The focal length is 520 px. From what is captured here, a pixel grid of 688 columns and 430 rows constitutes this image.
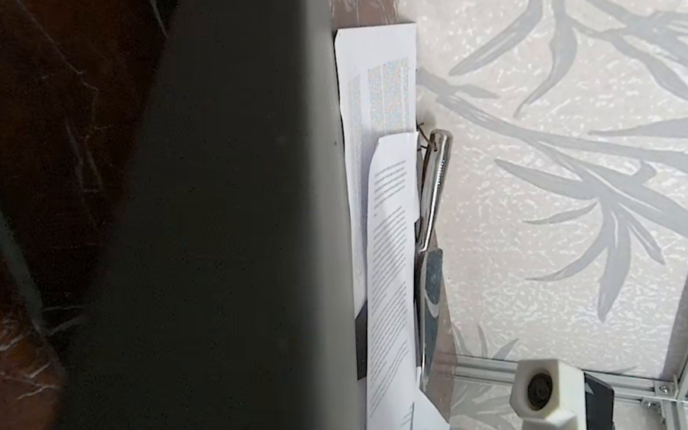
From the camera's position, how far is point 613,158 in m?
0.637

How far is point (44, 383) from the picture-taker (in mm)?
162

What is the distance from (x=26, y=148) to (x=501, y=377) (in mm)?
968

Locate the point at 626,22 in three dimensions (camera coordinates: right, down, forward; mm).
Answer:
(284, -182, 520)

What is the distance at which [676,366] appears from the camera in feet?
2.879

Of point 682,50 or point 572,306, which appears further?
point 572,306

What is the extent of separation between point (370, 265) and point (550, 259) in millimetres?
430

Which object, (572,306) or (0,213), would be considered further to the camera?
(572,306)

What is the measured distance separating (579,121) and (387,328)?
32.6cm

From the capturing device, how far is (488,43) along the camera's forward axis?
0.573m

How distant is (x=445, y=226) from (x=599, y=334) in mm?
337

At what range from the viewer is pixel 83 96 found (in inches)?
6.77

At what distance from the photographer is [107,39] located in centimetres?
18.1

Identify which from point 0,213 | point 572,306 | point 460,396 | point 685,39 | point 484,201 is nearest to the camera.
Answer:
point 0,213

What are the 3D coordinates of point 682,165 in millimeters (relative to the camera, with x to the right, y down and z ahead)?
(403, -56, 619)

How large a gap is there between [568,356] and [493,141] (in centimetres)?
47.5

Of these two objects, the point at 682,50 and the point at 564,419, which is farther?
the point at 682,50

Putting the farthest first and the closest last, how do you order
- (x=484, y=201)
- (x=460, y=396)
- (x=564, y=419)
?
1. (x=460, y=396)
2. (x=484, y=201)
3. (x=564, y=419)

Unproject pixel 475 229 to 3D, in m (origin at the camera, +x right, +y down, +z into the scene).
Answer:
(0.196, 0.019, 0.779)

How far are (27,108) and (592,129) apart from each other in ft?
1.988

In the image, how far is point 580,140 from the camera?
63.0 centimetres

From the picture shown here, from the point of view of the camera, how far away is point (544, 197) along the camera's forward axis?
2.317ft

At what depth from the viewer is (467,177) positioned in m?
0.716
